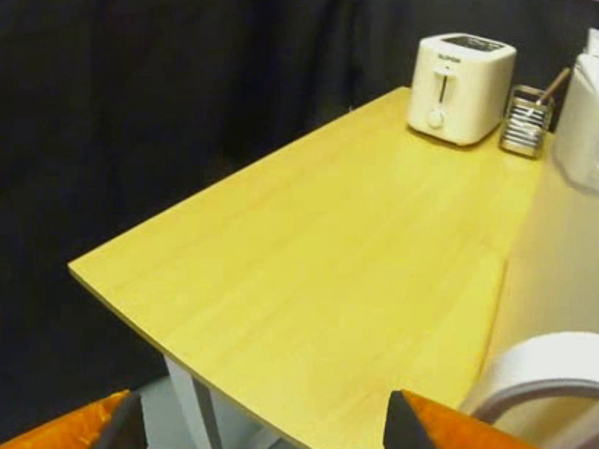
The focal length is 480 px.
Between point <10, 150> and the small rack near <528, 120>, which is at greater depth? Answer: the small rack near <528, 120>
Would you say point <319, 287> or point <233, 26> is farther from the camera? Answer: point <233, 26>
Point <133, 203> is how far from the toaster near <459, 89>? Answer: 521 millimetres
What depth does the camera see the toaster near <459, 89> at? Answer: 617 millimetres
